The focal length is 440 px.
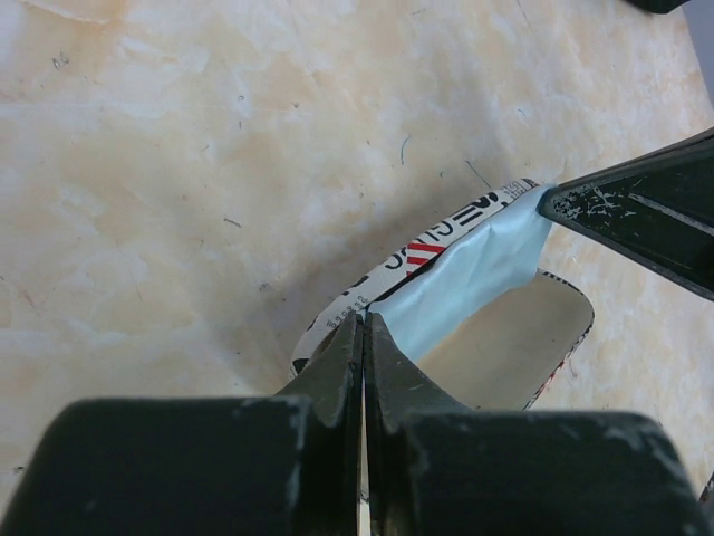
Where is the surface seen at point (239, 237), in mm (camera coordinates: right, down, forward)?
(-52, -13, 185)

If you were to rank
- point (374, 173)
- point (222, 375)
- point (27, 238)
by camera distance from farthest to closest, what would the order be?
point (374, 173) → point (222, 375) → point (27, 238)

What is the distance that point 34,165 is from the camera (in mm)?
150

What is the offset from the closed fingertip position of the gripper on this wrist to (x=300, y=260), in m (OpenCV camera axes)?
(-0.029, -0.023, 0.050)

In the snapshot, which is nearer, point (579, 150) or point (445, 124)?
point (445, 124)

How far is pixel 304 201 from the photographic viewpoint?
0.203 meters

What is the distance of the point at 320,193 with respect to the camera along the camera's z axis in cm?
20.7

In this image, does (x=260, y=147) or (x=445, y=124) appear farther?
(x=445, y=124)

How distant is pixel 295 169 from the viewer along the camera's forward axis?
0.202 metres

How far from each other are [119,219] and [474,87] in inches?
8.44

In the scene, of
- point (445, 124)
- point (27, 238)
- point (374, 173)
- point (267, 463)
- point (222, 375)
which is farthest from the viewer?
point (445, 124)

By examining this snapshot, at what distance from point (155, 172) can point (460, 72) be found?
0.188 metres

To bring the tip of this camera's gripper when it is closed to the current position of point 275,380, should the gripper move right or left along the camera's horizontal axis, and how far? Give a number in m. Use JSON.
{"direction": "left", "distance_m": 0.039}

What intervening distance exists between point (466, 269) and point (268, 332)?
0.089 metres

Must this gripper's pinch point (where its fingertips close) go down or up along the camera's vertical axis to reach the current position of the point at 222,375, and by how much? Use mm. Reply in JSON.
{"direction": "down", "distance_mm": 24}

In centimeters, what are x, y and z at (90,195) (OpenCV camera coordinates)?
(-10.0, -2.7, 15.8)

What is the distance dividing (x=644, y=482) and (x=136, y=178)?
0.592 feet

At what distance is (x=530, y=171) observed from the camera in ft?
0.950

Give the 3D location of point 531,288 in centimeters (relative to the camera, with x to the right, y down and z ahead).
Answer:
(9.2, 1.1, 23.7)

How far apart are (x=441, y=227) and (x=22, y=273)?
6.05 inches

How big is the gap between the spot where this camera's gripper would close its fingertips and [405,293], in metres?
0.021

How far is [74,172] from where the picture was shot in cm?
15.6

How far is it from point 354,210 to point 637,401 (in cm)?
27.7

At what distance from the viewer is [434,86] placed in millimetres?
252

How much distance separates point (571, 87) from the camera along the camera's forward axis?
325mm

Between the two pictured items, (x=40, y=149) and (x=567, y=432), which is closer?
(x=567, y=432)

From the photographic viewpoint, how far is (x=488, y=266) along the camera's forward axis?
0.633 ft
